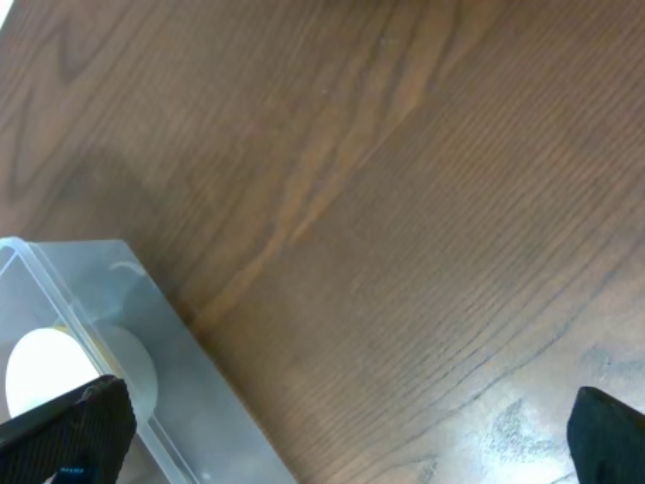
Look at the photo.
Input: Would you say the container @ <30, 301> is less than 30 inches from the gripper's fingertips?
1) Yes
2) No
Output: 1
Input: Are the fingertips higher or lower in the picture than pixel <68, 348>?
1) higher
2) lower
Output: 2
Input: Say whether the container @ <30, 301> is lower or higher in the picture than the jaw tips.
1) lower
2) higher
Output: 2
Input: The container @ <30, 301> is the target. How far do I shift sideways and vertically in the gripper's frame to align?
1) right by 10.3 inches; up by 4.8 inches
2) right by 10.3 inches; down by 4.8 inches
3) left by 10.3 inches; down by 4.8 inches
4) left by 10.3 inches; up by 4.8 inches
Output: 3
